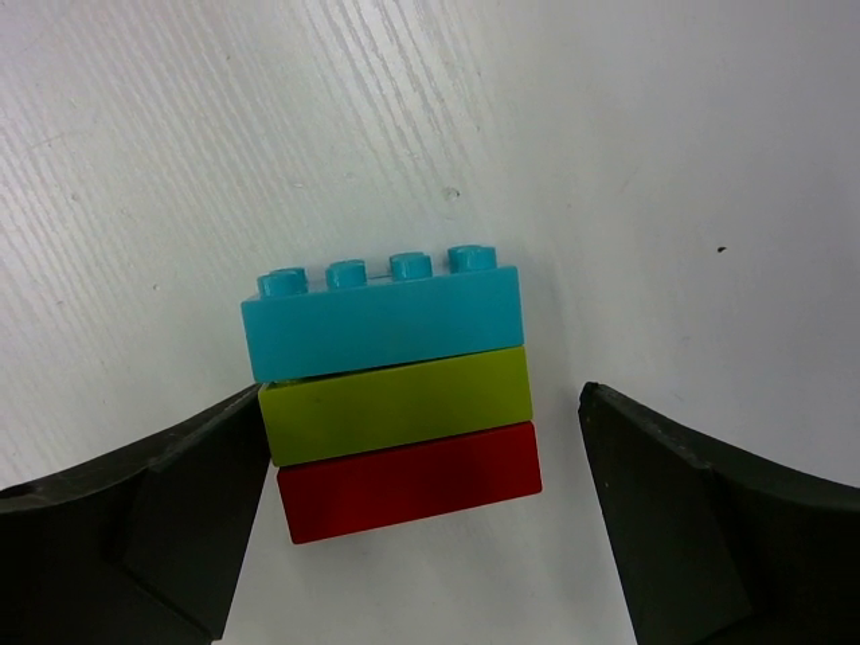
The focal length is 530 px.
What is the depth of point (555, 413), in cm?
16.3
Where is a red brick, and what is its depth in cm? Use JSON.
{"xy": [410, 481], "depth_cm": 12.9}
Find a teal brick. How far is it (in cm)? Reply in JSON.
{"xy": [383, 321], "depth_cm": 12.1}
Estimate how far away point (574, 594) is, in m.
0.176
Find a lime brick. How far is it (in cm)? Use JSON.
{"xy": [397, 401], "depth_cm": 12.5}
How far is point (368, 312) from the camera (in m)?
0.121
